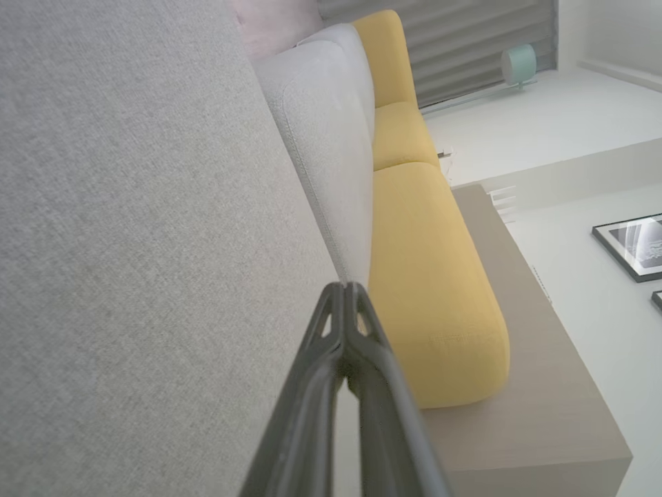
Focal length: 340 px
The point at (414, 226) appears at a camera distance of 1.18 m.
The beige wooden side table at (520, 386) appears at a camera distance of 0.92 m.
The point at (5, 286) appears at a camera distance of 0.12 m.
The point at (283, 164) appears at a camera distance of 0.40 m.
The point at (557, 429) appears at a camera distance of 0.80 m.
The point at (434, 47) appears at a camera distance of 3.28 m.
